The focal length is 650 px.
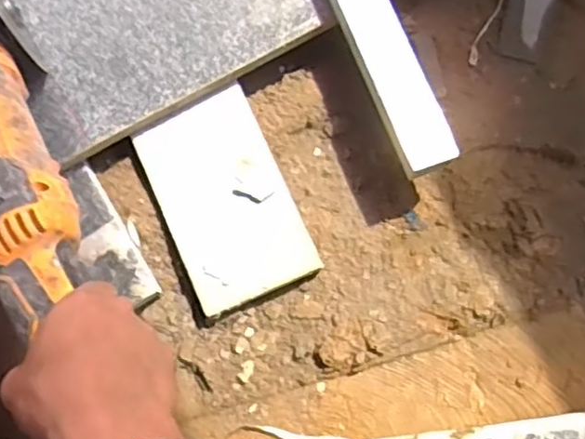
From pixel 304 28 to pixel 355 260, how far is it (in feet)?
0.656

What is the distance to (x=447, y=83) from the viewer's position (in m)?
0.582

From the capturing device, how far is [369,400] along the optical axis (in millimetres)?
533

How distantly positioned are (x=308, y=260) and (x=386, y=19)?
20.7 cm

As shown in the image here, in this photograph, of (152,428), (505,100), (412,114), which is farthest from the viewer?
(505,100)

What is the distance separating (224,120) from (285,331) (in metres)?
0.185

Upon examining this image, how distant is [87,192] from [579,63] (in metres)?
0.447

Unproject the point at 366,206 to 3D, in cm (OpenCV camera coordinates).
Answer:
(6.3, -1.1, 55.7)

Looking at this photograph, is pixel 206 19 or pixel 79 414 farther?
pixel 206 19

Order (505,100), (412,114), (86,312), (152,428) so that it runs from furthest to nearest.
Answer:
(505,100) → (412,114) → (86,312) → (152,428)

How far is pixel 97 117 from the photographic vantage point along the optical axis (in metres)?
0.539

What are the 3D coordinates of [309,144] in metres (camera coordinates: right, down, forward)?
(0.015, -0.065, 0.571)

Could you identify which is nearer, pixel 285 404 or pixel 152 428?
pixel 152 428

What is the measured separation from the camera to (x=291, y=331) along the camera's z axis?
0.541 metres

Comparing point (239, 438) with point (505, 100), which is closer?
point (239, 438)

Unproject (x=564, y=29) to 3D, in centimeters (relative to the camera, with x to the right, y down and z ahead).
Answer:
(24.5, -17.2, 58.9)

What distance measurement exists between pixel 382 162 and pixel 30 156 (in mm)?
279

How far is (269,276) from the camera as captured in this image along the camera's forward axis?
531mm

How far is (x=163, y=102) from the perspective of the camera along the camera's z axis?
0.542 m

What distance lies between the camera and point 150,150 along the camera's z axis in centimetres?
55.2

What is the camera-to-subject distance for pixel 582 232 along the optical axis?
558mm

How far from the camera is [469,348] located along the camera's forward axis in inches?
21.16

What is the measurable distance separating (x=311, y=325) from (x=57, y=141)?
0.836ft
